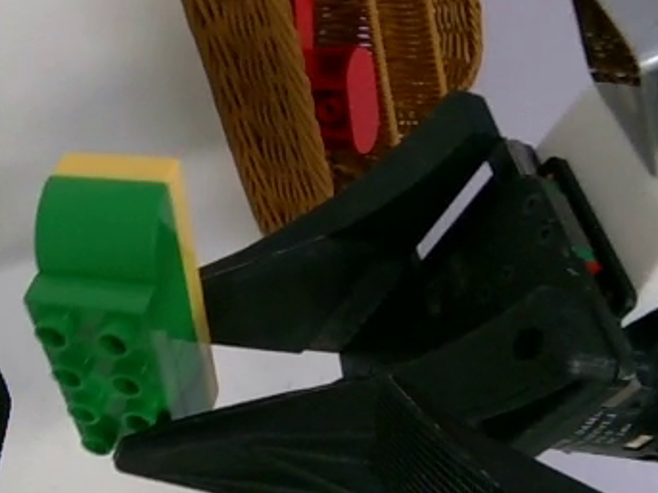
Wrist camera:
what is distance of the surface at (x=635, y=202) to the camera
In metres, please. 0.179
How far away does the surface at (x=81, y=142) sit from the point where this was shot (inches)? 13.2
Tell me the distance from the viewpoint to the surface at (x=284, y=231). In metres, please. 0.219
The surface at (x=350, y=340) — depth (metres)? 0.248
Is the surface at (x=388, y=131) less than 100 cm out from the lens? yes
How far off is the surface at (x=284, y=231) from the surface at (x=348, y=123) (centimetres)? 23.7
